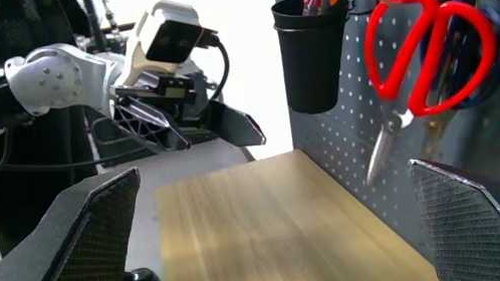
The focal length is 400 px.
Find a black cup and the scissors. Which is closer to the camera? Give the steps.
Black cup: pixel (309, 38), depth ≈ 40.7 cm
Scissors: pixel (437, 13), depth ≈ 25.6 cm
Comparison: 25.6 < 40.7
Answer: scissors
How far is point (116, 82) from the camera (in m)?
0.330
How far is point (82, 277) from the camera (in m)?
0.068
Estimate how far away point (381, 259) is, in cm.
45.0
